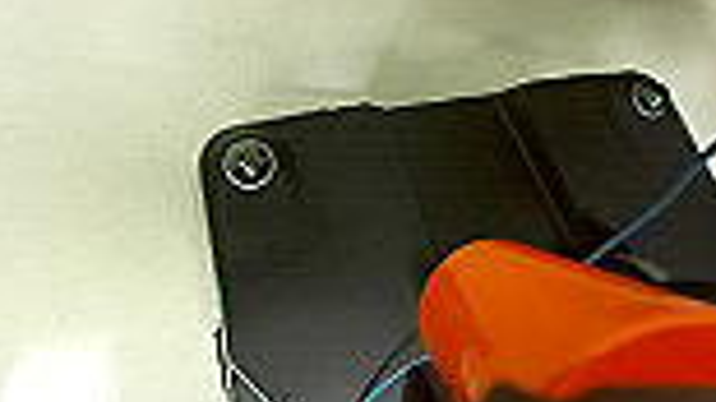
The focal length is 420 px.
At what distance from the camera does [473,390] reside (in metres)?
0.12

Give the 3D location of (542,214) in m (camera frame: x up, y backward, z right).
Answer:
(-0.017, -0.513, 0.228)

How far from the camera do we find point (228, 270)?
1.356 feet

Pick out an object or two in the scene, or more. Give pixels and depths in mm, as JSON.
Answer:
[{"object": "orange bowl", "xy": [556, 330], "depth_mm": 111}]

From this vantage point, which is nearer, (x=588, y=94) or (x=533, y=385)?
(x=533, y=385)

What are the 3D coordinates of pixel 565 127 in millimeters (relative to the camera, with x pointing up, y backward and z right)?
(96, -537, 269)

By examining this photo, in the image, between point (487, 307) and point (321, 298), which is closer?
point (487, 307)

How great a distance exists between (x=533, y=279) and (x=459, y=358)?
0.04 meters

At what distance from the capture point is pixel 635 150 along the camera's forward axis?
1.782 feet

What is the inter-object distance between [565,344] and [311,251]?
1.118 feet

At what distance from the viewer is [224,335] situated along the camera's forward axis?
1.296 feet

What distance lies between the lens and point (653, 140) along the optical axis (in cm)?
55.3

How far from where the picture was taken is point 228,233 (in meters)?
0.42

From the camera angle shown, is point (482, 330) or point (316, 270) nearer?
point (482, 330)

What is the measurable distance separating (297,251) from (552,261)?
30.9cm

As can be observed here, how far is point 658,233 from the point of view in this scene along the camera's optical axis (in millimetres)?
508

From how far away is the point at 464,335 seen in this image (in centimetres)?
13.8

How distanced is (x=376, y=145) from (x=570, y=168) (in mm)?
246
